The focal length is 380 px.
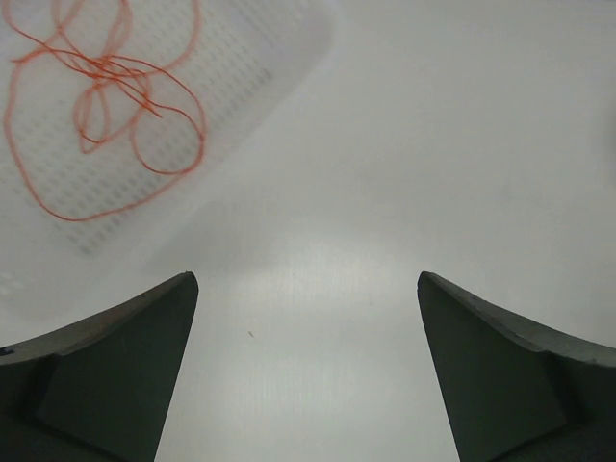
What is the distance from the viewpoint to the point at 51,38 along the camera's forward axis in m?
0.349

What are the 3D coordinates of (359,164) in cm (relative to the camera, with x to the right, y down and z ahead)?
(6.8, -8.5, 41.8)

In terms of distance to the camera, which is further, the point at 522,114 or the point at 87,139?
the point at 522,114

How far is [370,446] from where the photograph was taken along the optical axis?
0.430 metres

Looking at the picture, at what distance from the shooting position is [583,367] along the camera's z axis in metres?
0.058

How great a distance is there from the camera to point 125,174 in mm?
370

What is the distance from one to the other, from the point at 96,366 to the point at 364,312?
36.4 centimetres

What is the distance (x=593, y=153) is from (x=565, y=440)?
557 millimetres

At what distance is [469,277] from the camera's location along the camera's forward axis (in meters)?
0.445

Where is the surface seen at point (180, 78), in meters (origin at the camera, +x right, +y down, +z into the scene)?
(-0.117, -0.161, 0.373)

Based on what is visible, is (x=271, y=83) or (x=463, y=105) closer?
(x=271, y=83)

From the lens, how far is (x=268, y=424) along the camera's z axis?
1.339 feet

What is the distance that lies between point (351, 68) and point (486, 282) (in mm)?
298

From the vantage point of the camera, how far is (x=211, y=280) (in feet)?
1.284

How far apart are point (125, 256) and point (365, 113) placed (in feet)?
0.972

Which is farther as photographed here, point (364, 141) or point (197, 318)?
point (364, 141)

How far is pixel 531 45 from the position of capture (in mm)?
456

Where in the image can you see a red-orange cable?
[105,106]
